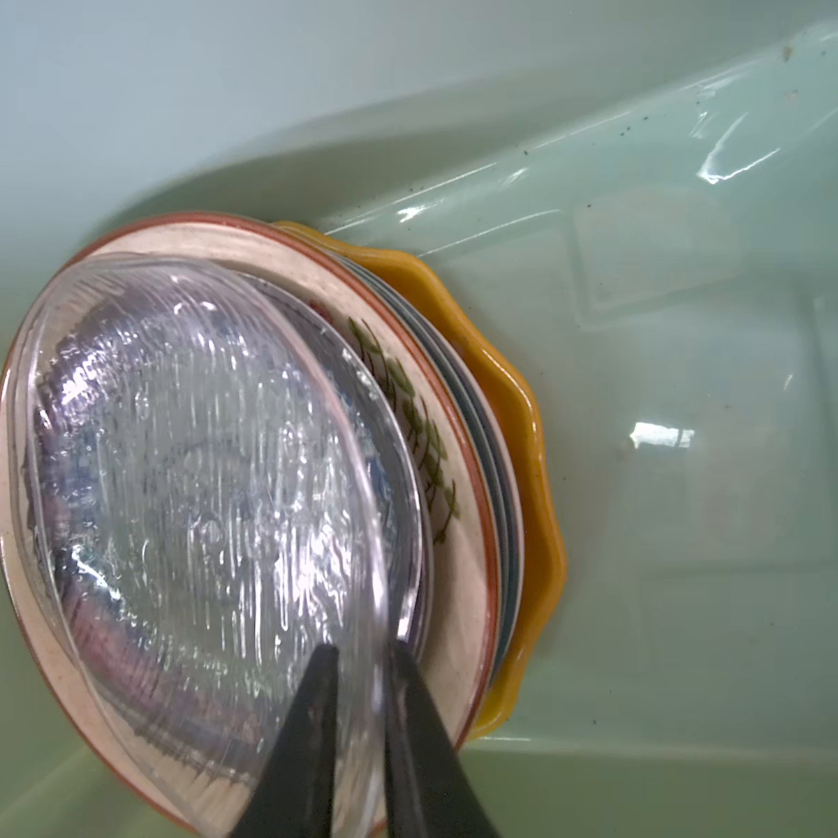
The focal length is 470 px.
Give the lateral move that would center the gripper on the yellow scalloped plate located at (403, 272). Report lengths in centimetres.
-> right 1.7 cm
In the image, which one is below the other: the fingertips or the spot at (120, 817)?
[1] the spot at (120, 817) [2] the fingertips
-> 1
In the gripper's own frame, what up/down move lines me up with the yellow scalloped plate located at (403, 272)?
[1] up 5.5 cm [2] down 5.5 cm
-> 1
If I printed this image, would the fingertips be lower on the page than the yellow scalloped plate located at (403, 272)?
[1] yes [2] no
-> 1
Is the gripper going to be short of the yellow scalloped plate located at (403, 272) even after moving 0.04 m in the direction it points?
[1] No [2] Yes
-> 2
